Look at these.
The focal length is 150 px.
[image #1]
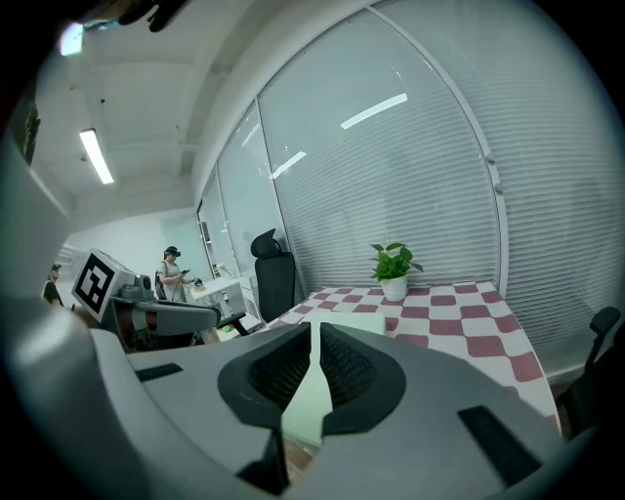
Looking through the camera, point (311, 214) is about 84 centimeters away.
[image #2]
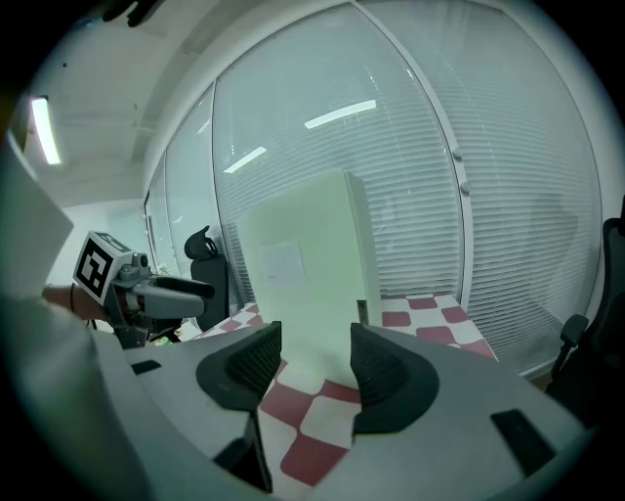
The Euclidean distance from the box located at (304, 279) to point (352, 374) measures 17 centimeters.
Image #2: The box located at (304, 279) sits 19 centimeters from the camera.
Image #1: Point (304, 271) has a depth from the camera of 99 centimeters.
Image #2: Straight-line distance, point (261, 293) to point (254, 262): 6 centimeters.
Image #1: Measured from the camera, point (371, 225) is 64 centimeters away.
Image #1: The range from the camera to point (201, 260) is 299 centimeters.
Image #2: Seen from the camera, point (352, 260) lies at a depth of 15 centimeters.
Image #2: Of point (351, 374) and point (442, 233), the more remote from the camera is point (442, 233).
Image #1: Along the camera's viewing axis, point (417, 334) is 31 centimeters out.
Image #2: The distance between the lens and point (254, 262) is 26 centimeters.
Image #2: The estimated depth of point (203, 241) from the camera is 68 centimeters.
